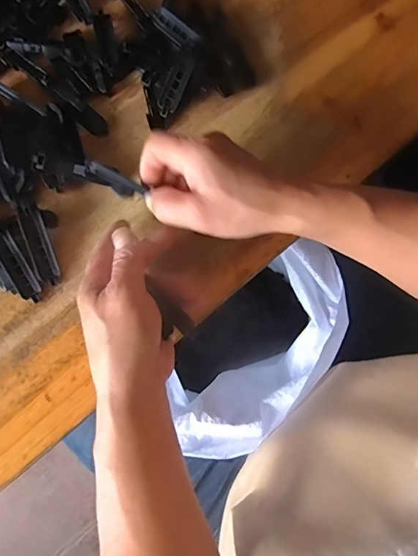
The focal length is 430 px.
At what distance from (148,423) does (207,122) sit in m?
0.28

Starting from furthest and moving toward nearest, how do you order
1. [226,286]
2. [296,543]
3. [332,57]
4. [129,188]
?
[332,57], [226,286], [129,188], [296,543]

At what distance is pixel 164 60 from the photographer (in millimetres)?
412

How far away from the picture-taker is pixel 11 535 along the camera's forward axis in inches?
40.74

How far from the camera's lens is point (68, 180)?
39.5 cm

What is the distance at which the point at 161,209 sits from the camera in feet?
1.05

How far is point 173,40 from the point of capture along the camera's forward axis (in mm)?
417

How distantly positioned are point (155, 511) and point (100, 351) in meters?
0.12

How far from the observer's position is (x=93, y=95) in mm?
420

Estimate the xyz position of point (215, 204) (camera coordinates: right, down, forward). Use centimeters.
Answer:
(0.5, -5.3, 30.5)

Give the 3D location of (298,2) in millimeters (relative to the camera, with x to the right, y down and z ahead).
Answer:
(99, -304, 459)

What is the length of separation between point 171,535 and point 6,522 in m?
0.93

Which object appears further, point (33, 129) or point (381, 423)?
point (33, 129)

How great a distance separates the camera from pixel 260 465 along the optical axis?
17.30 inches

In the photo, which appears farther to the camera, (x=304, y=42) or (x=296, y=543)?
(x=304, y=42)

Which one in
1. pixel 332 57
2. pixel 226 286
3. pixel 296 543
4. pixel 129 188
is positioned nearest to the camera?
pixel 296 543

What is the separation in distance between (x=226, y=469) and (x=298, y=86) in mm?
437

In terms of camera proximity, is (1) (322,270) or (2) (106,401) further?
(1) (322,270)

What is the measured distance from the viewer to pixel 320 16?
457 mm

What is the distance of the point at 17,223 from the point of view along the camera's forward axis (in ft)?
1.23

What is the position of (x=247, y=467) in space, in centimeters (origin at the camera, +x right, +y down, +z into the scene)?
(4.2, 19.9, 46.1)

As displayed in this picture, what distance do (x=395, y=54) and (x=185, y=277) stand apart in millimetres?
332

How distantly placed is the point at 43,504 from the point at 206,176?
3.449 feet
